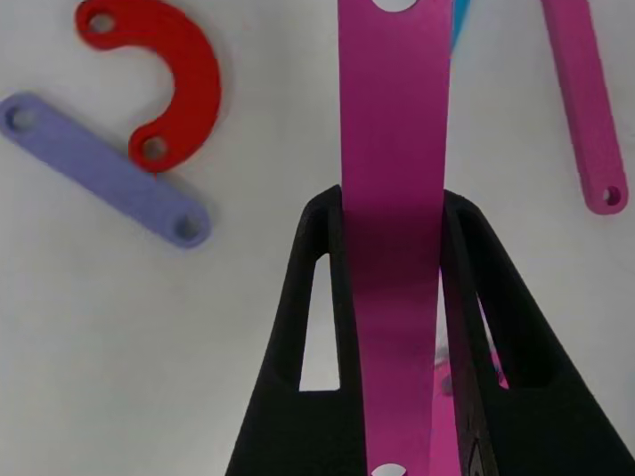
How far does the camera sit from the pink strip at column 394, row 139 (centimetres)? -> About 10.8 centimetres.
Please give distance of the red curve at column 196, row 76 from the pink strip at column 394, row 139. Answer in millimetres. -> Approximately 140 millimetres.
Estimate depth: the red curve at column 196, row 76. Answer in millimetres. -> Its depth is about 225 millimetres.
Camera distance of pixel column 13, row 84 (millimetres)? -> It's roughly 222 millimetres from the lens.
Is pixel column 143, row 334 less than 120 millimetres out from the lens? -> Nope
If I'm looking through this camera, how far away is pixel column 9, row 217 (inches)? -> It's 8.8 inches away.
